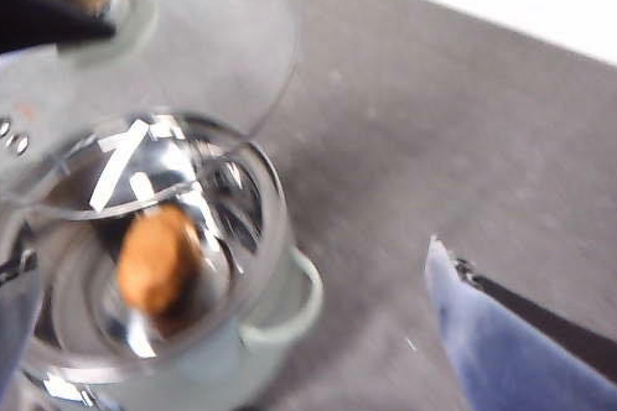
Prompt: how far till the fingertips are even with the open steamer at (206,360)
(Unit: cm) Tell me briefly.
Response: Approximately 18.0 cm.

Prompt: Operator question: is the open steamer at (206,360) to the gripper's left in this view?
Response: yes

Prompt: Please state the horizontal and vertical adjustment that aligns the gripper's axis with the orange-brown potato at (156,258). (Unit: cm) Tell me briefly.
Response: Move 6.3 cm to the left and 15.7 cm down.

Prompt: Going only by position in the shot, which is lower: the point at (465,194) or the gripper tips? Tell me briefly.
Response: The gripper tips are lower in the shot.

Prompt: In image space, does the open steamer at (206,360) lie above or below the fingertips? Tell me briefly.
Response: In the photo, the open steamer at (206,360) is below the fingertips.

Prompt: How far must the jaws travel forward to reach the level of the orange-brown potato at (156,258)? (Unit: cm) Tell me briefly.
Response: Still 26.3 cm.

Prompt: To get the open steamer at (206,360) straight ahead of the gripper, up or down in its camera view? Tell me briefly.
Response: Down.

